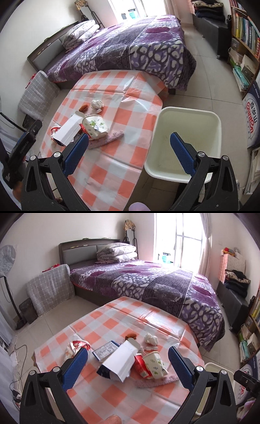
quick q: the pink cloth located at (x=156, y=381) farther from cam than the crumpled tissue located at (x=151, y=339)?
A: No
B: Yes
A: No
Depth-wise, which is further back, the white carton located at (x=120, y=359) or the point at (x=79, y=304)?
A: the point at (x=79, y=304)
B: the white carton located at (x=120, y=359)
A: the point at (x=79, y=304)
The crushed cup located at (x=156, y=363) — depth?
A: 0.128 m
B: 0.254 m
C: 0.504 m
B: 0.254 m
